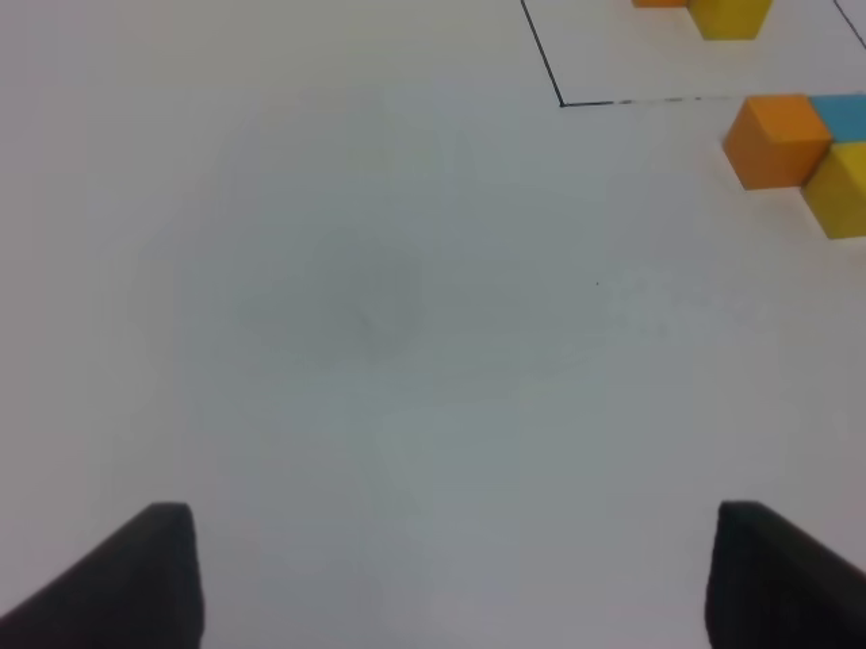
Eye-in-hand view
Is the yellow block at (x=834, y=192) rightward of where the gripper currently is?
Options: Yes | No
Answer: Yes
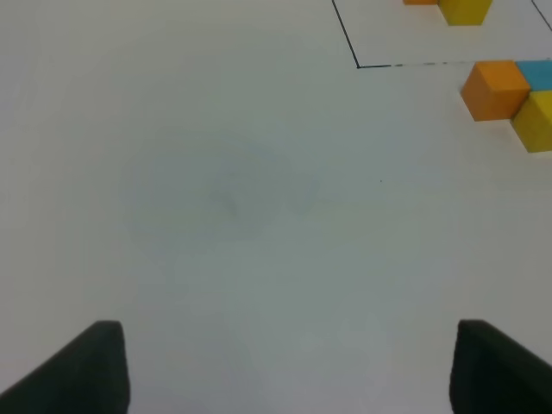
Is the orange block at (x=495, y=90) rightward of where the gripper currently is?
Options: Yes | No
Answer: Yes
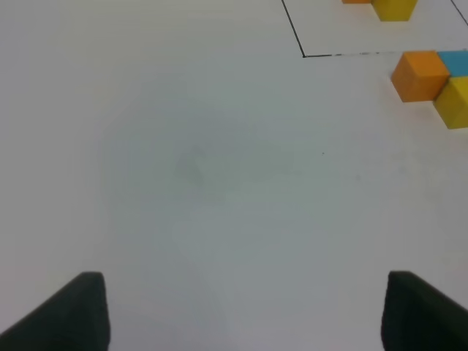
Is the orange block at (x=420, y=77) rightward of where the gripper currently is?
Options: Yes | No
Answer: Yes
